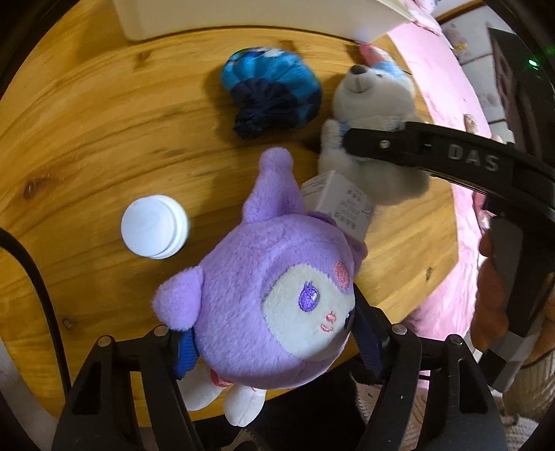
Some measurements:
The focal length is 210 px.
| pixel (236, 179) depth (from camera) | 13.9 cm |
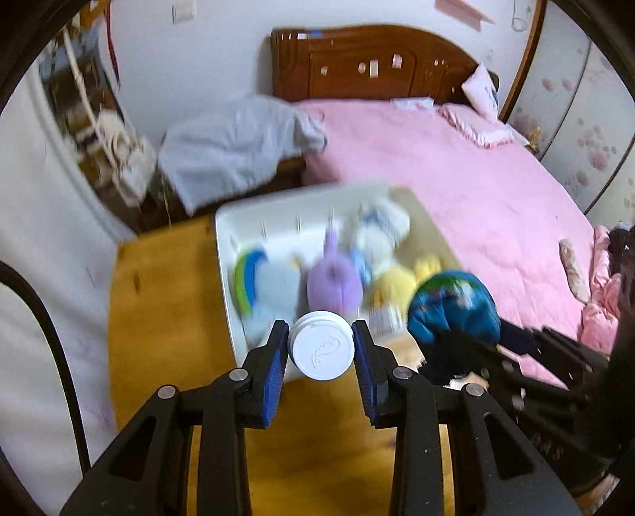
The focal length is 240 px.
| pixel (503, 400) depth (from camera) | 7.5 cm |
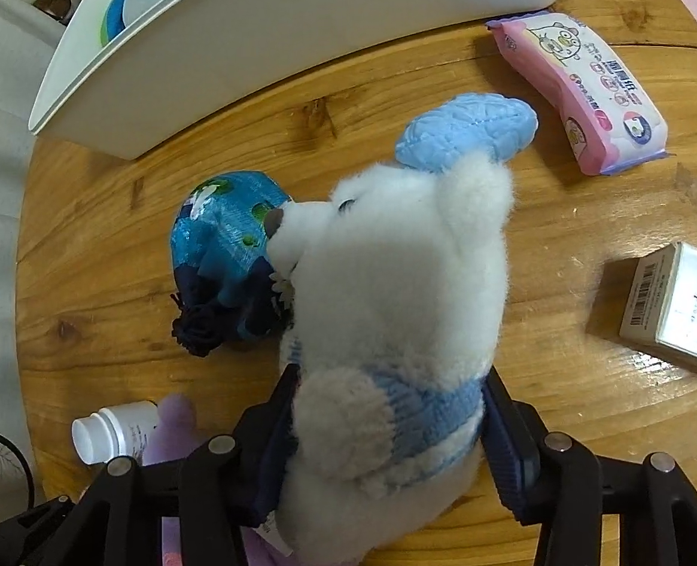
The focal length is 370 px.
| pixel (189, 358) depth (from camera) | 18.1 cm |
